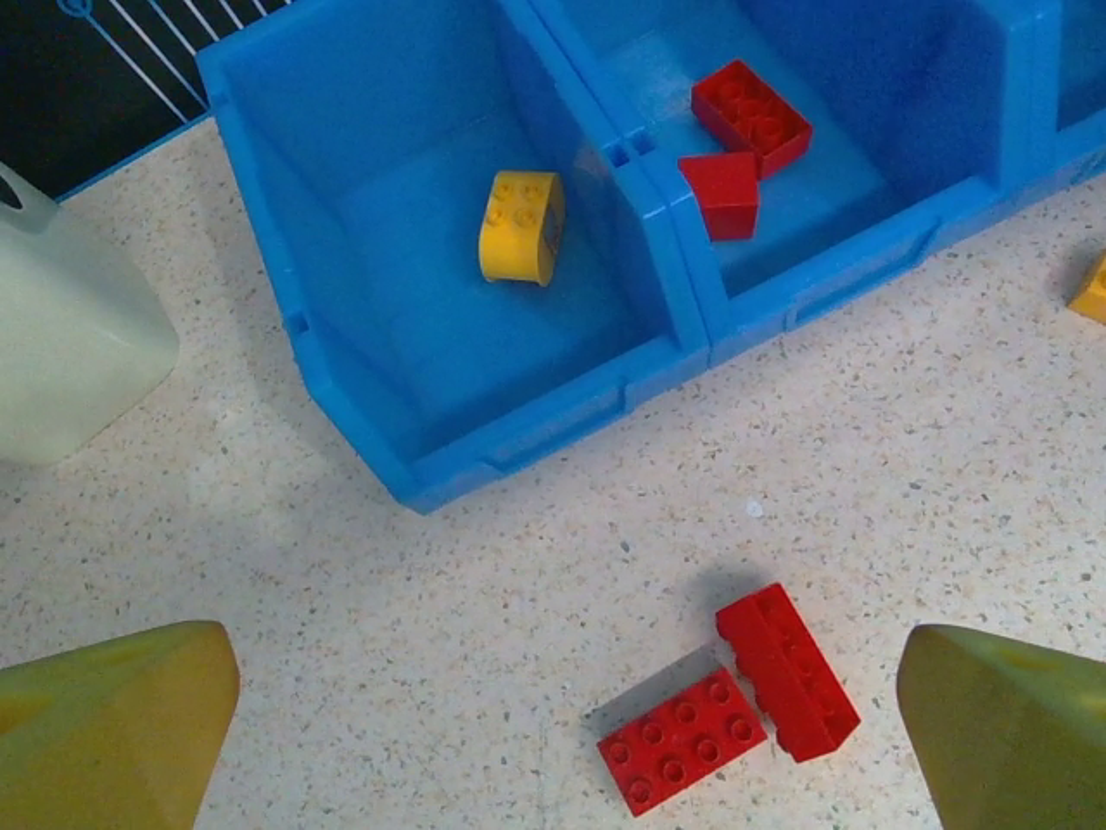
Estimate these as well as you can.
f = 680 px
Question: As the image shows it, is the yellow brick near (524, 217) left or right of the red lego near (704, 727)?
Answer: left

Question: To get the yellow brick near (524, 217) onto the red lego near (704, 727), is the required image direction down or up?
Answer: down

